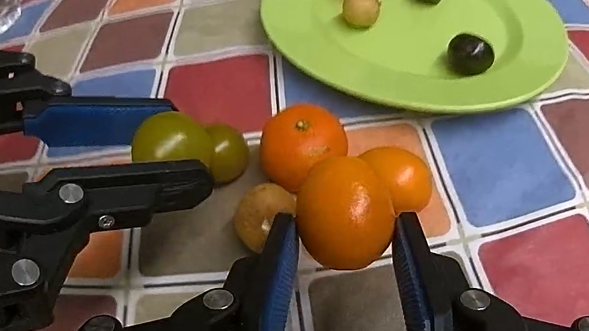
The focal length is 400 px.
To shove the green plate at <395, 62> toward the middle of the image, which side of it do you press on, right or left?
right
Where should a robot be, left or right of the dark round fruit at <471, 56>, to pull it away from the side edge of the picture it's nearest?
left
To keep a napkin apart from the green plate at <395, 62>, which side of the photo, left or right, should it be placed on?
left
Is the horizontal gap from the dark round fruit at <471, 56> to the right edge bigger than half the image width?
no
